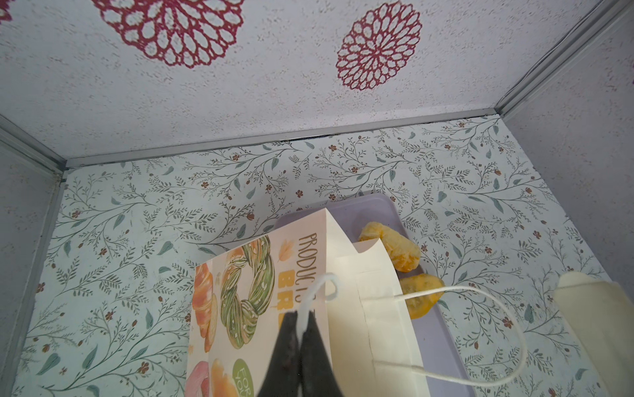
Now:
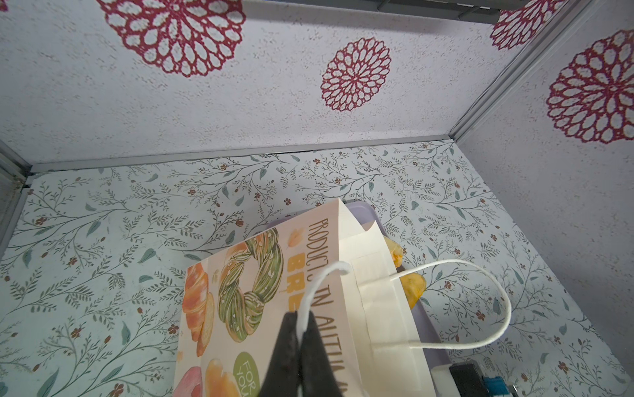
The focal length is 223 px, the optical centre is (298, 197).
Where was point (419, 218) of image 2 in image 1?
[446, 211]
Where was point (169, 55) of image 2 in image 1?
[170, 46]
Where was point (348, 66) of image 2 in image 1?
[367, 38]
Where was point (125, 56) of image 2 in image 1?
[127, 53]
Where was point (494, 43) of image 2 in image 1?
out of view
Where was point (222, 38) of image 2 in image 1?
[221, 22]
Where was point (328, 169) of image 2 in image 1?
[344, 157]
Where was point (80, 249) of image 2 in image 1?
[108, 241]
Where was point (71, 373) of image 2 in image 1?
[107, 349]
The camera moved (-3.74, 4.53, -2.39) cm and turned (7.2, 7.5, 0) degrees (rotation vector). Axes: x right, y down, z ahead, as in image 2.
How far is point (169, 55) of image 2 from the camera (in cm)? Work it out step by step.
Same point in image 1: (170, 46)
Lens distortion: small, but non-square pixels can throw off triangulation
Depth by eye ≈ 39.2 cm
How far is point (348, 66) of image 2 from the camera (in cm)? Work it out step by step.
Same point in image 1: (367, 38)
Lens distortion: small, but non-square pixels can throw off triangulation
Depth by eye ≈ 49.7 cm
